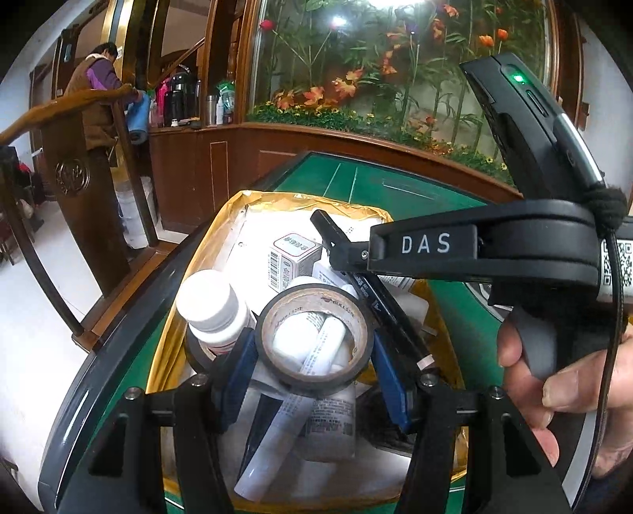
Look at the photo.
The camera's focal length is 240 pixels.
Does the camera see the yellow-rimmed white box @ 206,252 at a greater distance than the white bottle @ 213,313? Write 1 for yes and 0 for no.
1
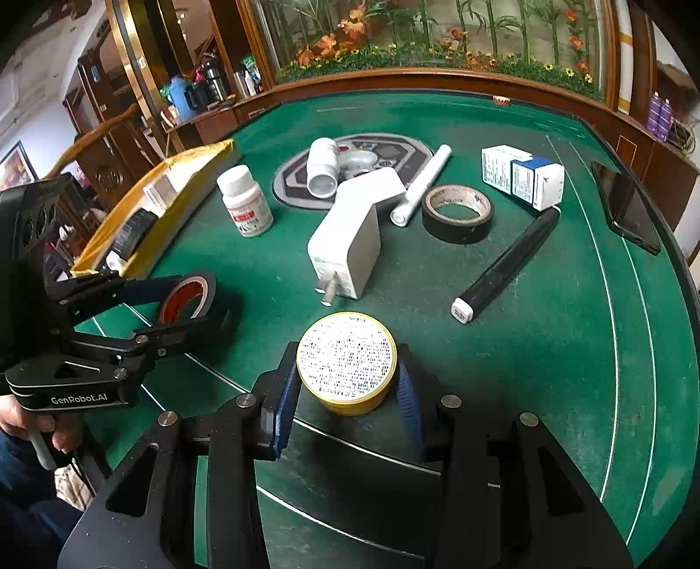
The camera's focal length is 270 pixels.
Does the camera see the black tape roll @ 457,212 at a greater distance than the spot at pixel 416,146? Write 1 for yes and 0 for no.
0
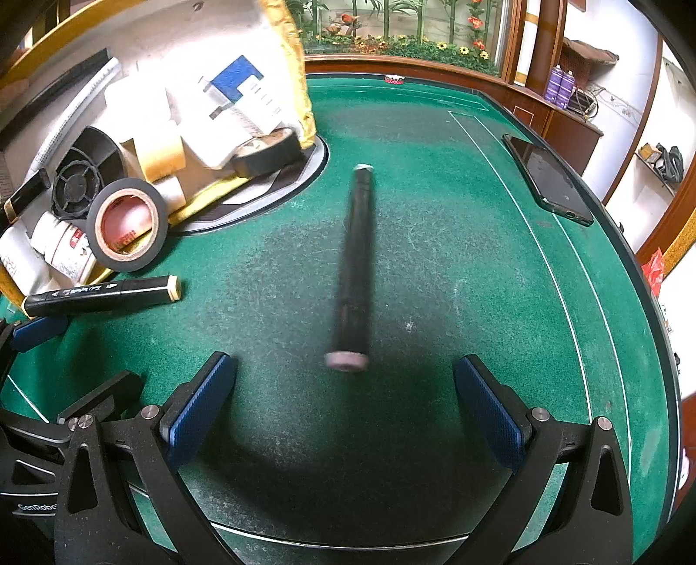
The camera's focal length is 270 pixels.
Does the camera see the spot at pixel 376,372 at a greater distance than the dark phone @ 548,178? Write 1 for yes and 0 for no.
0
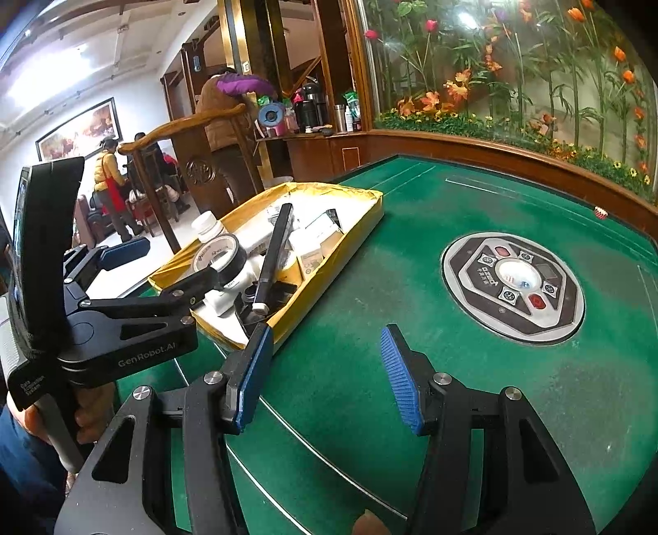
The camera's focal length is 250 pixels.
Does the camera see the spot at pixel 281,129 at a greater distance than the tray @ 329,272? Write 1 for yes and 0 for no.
1
